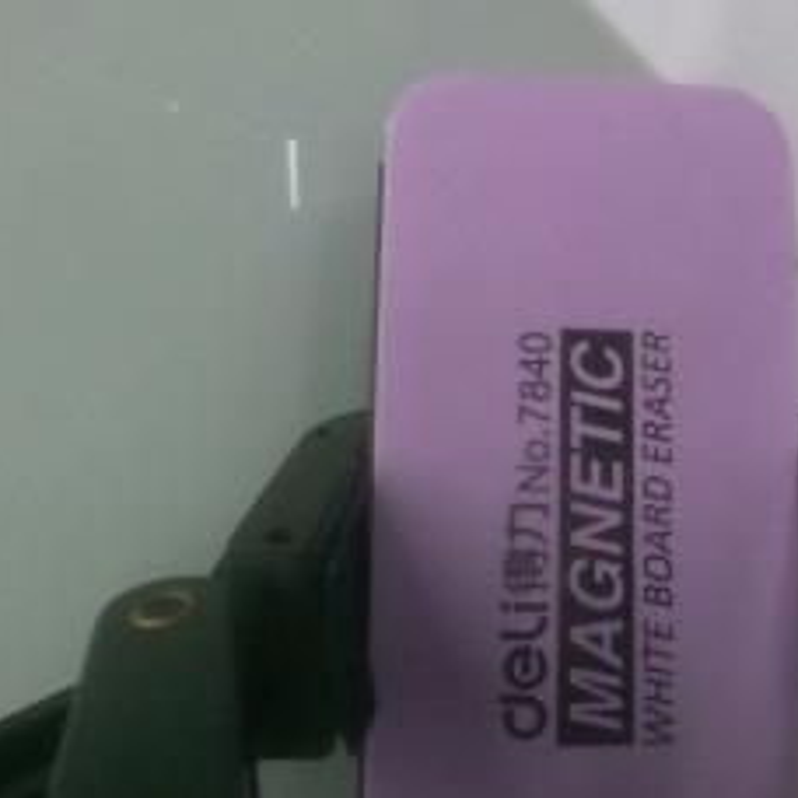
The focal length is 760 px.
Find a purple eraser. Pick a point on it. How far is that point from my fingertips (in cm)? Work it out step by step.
Where the fingertips would meet: at (565, 470), depth ≈ 11.4 cm
Purple eraser: at (589, 673), depth ≈ 7.6 cm
Forward = object depth − fingertip depth = 7.6 − 11.4 = -3.8 cm
Right of the fingertips ≈ -0.1 cm
Down from the fingertips ≈ 1.8 cm
Total distance = √(forward² + right² + down²) = √((-3.8)² + (-0.1)² + 1.8²) = 4.2 cm
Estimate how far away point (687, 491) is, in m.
0.080
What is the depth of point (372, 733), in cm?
7.4
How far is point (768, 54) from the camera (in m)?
0.273
